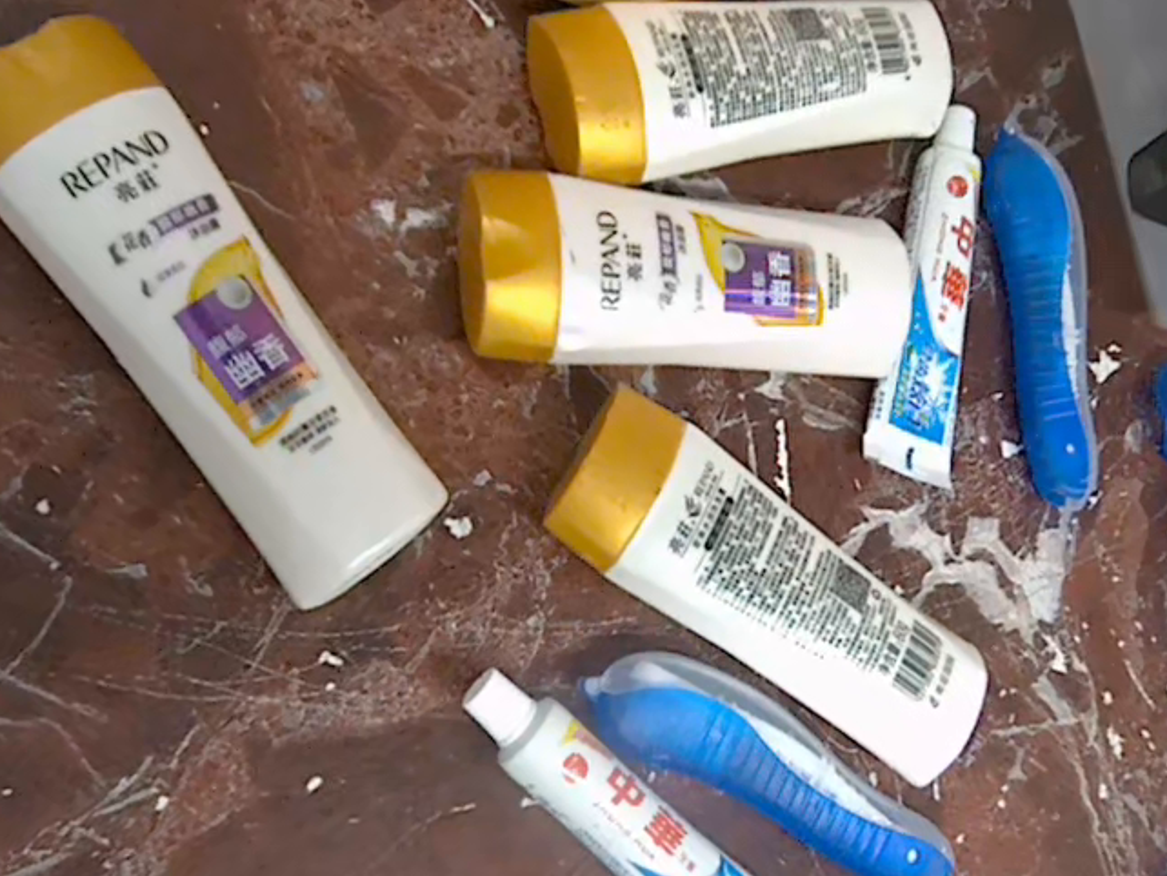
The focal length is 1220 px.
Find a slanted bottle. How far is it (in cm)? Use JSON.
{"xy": [780, 593], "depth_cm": 29.4}
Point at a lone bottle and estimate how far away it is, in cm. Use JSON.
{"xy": [186, 308], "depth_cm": 24.4}
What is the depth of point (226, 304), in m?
0.248
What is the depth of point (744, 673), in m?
0.316
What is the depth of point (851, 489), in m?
0.339
